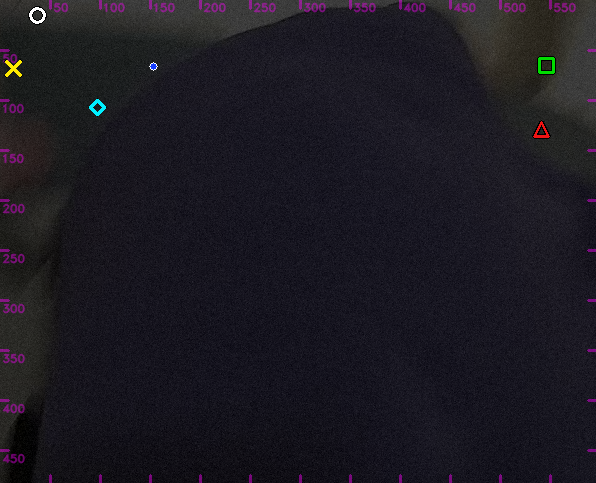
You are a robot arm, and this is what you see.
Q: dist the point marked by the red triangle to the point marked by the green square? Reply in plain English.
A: Between the point marked by the red triangle and the point marked by the green square, the distance is 198 mm.
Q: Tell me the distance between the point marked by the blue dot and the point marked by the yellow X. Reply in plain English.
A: A string stretched from the point marked by the blue dot to the point marked by the yellow X would measure 157 mm.
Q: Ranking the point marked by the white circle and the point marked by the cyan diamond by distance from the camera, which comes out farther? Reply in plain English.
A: In this photo, of the point marked by the white circle and the point marked by the cyan diamond, the more distant one is the point marked by the white circle.
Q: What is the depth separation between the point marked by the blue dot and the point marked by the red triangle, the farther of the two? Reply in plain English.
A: Compared with the point marked by the blue dot, the point marked by the red triangle is farther from the lens by 149 mm.
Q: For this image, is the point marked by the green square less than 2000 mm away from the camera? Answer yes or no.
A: yes
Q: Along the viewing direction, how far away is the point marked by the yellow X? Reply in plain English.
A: The image puts the point marked by the yellow X at a depth of 556 mm.
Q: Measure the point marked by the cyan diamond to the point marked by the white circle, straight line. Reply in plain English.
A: The distance from the point marked by the cyan diamond to the point marked by the white circle is 288 mm.
